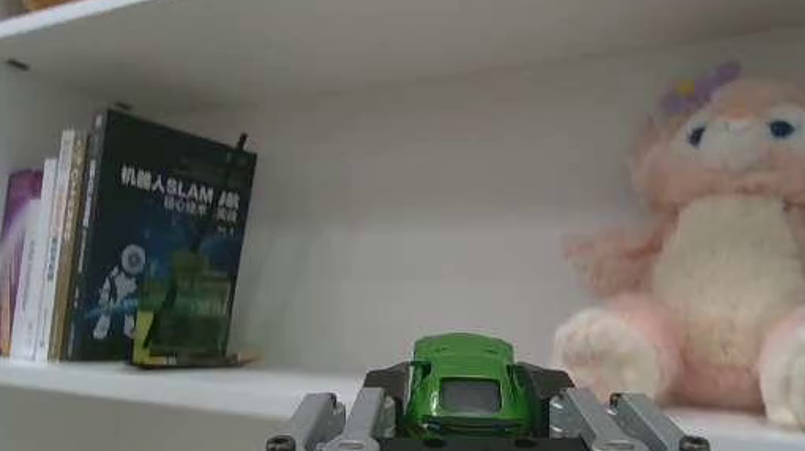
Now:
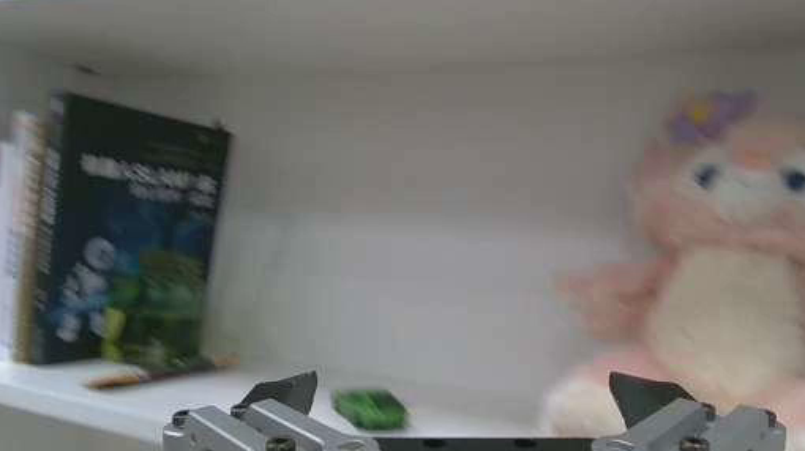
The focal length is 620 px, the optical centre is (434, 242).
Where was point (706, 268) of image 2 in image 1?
[704, 217]
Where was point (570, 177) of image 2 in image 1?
[574, 165]
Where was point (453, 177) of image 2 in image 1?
[464, 175]
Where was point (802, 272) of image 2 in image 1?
[795, 210]
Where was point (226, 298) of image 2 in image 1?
[250, 309]
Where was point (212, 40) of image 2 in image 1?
[238, 59]
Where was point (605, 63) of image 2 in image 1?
[600, 59]
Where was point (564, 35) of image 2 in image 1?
[558, 30]
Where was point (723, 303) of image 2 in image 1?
[722, 244]
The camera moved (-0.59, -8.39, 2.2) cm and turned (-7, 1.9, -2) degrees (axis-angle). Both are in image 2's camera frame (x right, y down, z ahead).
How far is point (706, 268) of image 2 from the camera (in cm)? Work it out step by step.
In image 1: (704, 217)
Lens distortion: small
With the camera's turn undone = (704, 217) rotated by (7, -1.9, 2) degrees = (685, 150)
Shift in y = 150 - 268 = -118 px
Pixels from centre = 150 - 242 = -92 px
Depth = (focal length × move down - pixels from centre × move ahead) / shift = (620 × (-8.39) - (-92) × 2.2) / (-118) = (-5201.8 - (-202.4)) / (-118) = -4999.4 / (-118) = 42.4 cm
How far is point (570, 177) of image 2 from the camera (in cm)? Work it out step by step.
In image 1: (574, 165)
Lens distortion: small
With the camera's turn undone = (574, 165) rotated by (7, -1.9, 2) degrees = (559, 92)
Shift in y = 92 - 177 = -85 px
Pixels from centre = 92 - 242 = -150 px
Depth = (focal length × move down - pixels from centre × move ahead) / shift = (620 × (-8.39) - (-150) × 2.2) / (-85) = (-5201.8 - (-330)) / (-85) = -4871.8 / (-85) = 57.3 cm
